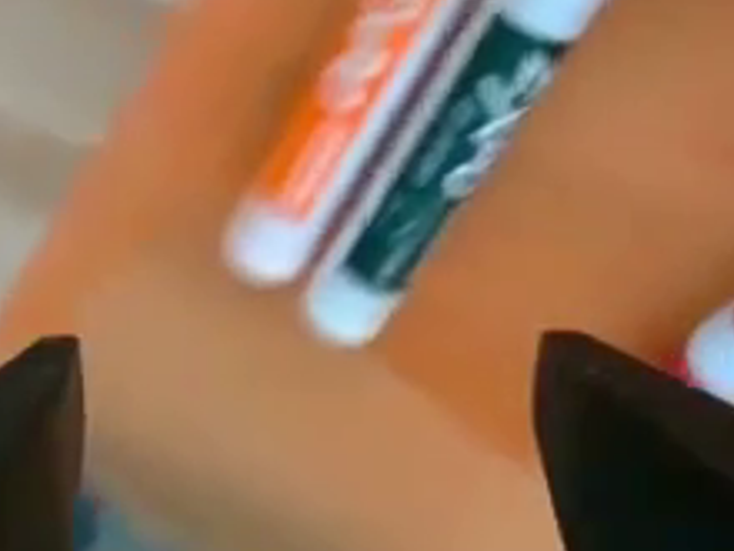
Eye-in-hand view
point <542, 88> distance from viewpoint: 7.9 in
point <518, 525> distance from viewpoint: 10.1 in
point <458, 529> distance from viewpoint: 9.9 in
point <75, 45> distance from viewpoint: 9.1 in
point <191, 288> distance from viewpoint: 8.9 in
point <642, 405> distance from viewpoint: 3.6 in
